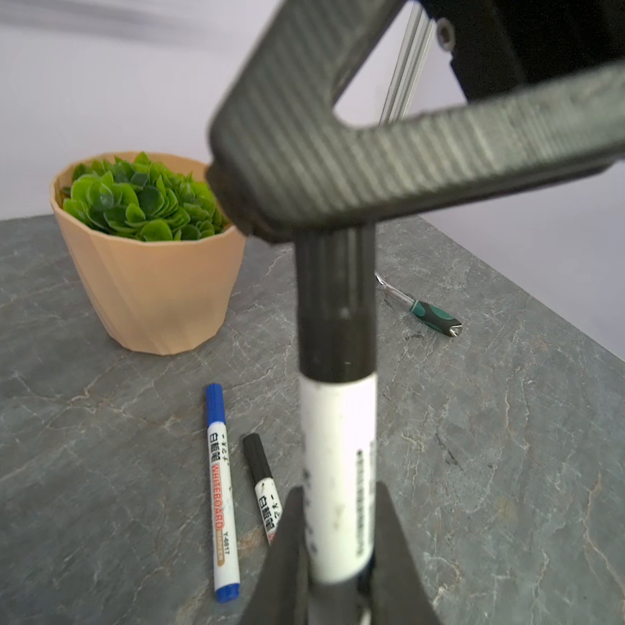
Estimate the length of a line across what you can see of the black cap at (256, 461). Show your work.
Real span ~ 3.1 cm
Endpoints: (248, 435), (262, 478)
Span in pixels = sqrt((262 - 248)**2 + (478 - 435)**2) = 45 px
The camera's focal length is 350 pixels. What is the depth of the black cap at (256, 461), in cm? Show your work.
Depth = focal length * real span / span in pixels = 350 * 3.1 / 45 = 24.1 cm
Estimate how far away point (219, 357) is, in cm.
32.6
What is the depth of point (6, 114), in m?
0.36
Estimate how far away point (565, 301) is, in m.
0.57
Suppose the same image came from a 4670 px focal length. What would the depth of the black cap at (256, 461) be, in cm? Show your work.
Depth = focal length * real span / span in pixels = 4670 * 3.1 / 45 = 321.7 cm
